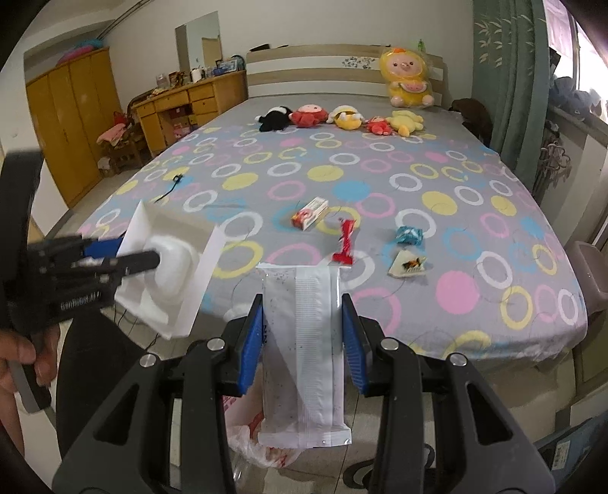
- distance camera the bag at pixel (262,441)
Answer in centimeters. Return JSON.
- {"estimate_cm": 8.6}
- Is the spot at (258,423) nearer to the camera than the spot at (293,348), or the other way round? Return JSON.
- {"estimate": "spot at (293,348)"}
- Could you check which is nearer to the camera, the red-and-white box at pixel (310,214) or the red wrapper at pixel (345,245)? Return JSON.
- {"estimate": "red wrapper"}
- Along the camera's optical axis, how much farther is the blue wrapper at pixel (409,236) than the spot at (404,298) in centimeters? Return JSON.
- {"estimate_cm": 8.1}
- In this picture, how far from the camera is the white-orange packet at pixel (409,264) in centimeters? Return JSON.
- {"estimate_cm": 42.2}
